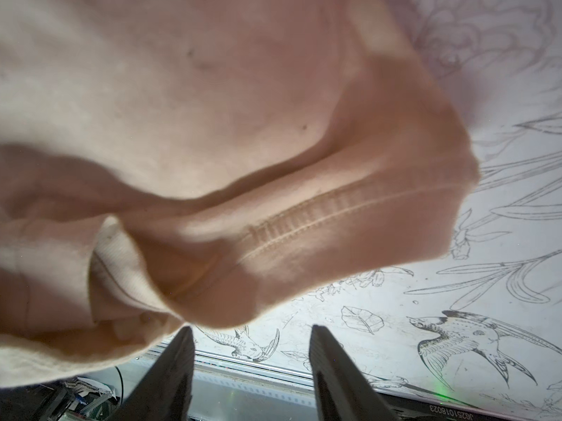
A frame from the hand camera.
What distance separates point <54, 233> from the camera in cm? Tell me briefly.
7.4 centimetres, roughly.
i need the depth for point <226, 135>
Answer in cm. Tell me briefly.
About 7.1 centimetres.
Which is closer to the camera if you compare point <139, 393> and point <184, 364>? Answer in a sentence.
That would be point <139, 393>.
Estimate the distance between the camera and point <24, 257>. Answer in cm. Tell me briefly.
Estimated at 7.2 centimetres.
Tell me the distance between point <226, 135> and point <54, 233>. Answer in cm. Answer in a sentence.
It's about 6.8 centimetres.
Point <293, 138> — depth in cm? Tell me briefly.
Around 7.7 centimetres.
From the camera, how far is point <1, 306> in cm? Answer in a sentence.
It's 7.4 centimetres away.
